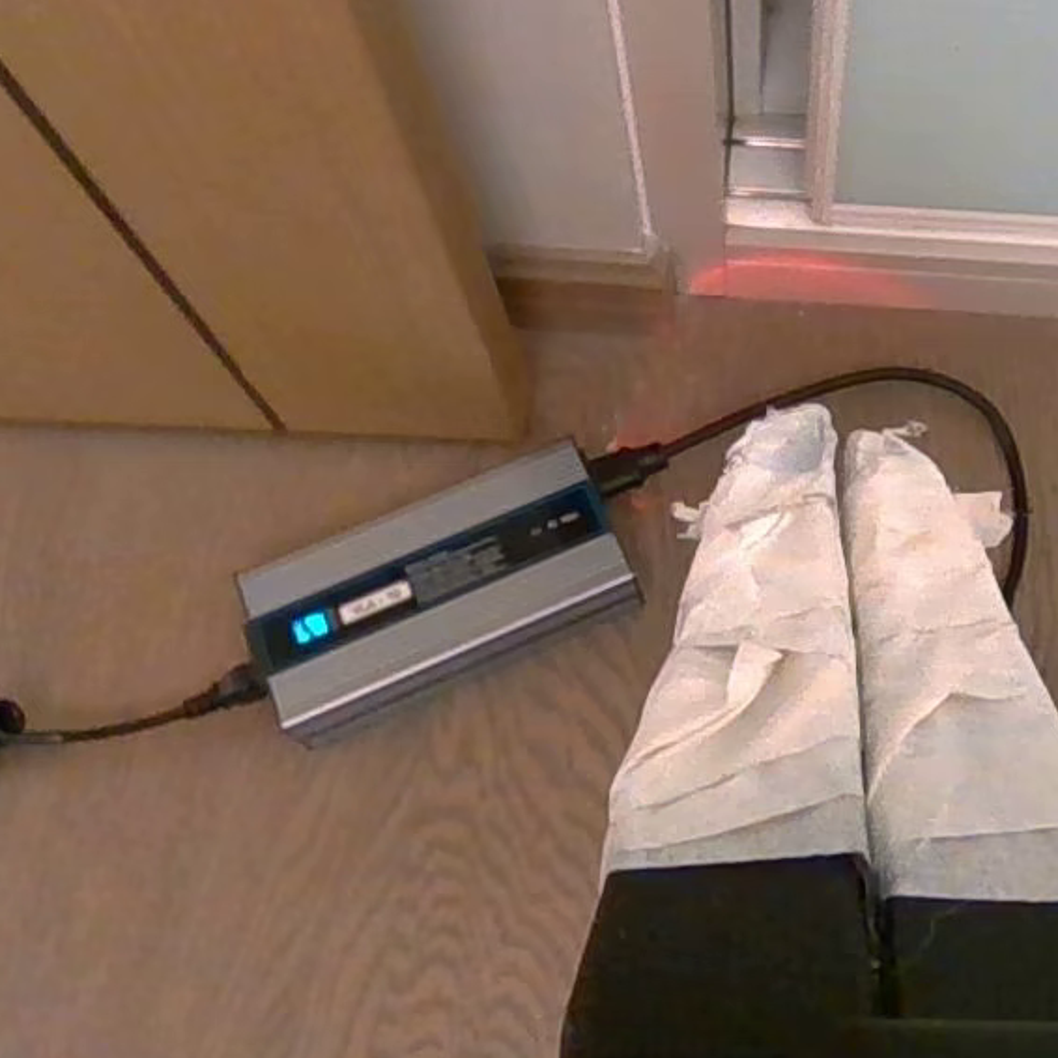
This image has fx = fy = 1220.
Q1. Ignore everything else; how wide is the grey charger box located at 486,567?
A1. 11.1 centimeters

